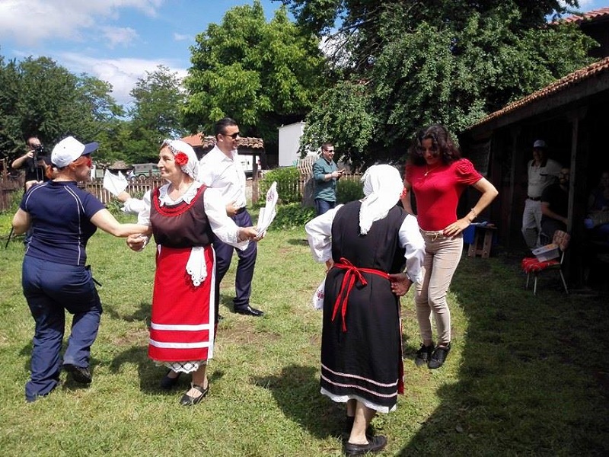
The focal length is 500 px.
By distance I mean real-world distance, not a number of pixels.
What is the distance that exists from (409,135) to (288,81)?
22.4 m

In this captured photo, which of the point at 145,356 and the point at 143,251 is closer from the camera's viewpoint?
the point at 145,356

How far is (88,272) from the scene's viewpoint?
11.6ft

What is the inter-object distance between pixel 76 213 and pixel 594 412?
367cm

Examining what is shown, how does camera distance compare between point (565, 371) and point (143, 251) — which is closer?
point (565, 371)

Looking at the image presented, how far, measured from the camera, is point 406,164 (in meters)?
4.23

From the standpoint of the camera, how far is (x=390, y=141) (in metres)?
11.7

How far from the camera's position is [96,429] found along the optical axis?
10.4 ft

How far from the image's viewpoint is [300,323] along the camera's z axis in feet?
16.9

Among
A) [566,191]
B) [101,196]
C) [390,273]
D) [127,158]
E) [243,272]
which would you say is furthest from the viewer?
[127,158]

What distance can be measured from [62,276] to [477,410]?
9.56 feet

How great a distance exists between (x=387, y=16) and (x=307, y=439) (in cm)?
1153

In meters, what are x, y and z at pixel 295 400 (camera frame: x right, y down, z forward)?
(-0.06, 1.22, 3.55)

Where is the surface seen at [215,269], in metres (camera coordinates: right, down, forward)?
(-0.63, 0.29, 3.50)

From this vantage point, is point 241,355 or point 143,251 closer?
point 241,355

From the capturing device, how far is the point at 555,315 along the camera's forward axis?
5324mm

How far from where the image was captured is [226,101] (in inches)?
1272

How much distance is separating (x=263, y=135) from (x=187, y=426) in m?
32.8

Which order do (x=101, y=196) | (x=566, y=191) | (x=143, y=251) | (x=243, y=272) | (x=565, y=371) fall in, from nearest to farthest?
(x=565, y=371), (x=243, y=272), (x=566, y=191), (x=143, y=251), (x=101, y=196)

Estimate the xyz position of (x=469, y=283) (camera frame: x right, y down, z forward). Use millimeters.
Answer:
(2233, 748, 6758)

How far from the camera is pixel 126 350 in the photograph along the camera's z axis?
4.47 meters

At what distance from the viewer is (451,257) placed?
12.7ft

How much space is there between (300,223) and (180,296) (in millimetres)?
9175
